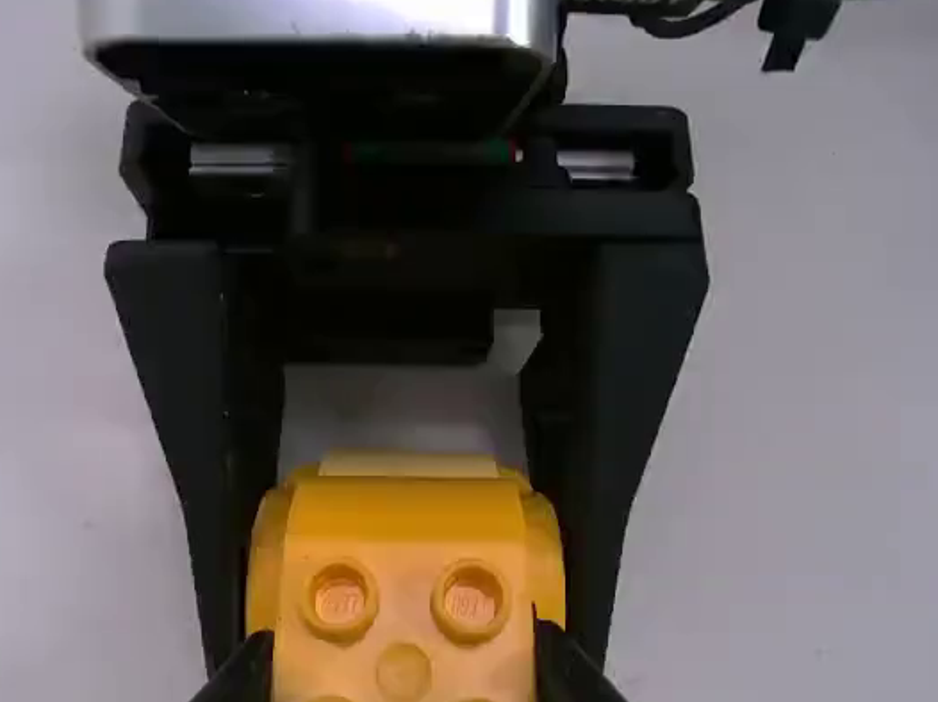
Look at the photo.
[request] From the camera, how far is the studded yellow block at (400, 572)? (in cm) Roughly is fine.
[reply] 9 cm
